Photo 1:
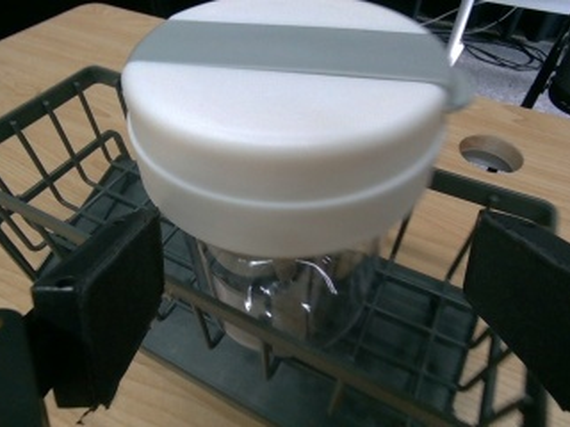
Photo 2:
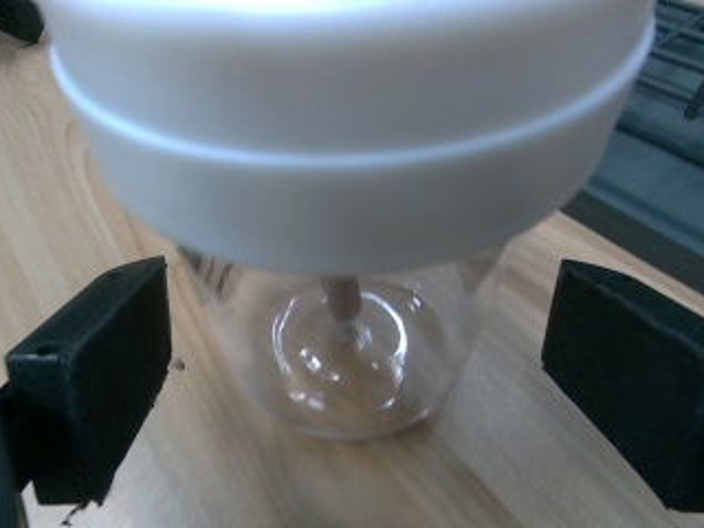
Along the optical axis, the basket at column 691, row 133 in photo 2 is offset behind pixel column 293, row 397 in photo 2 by 4.0 cm.
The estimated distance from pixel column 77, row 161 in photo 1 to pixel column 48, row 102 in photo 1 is 3.8 cm.
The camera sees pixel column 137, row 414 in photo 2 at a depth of 7.7 cm.
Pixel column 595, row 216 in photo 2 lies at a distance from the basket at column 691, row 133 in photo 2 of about 4.2 cm.
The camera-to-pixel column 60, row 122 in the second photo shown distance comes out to 22.7 cm.
